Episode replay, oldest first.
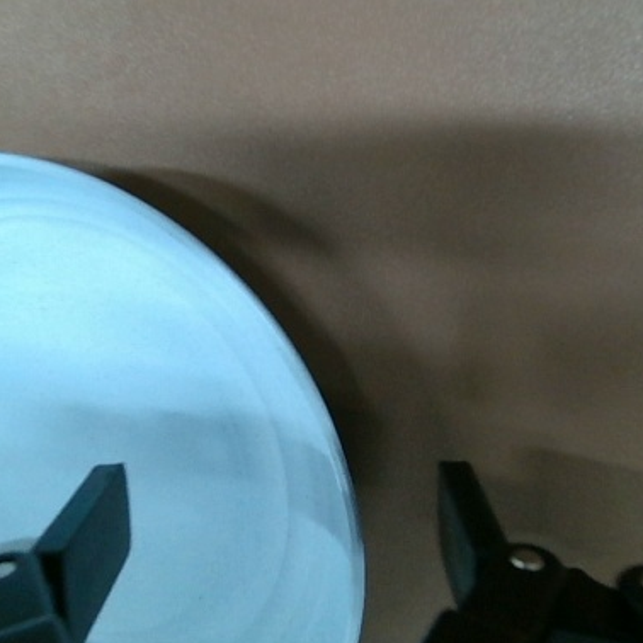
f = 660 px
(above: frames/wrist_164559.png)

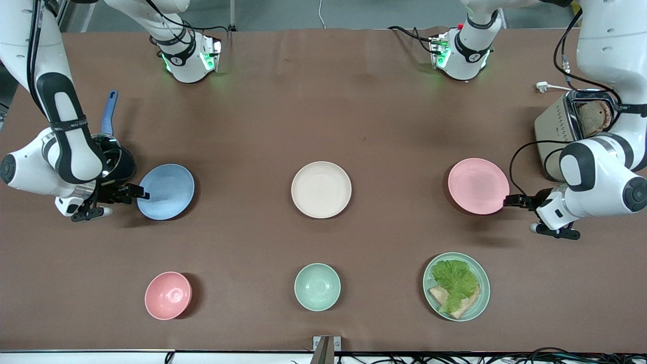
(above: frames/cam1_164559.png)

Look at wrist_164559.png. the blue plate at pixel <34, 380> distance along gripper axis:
3.9cm.
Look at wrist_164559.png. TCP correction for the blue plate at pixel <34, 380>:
Left: 7.8cm and up: 1.4cm.
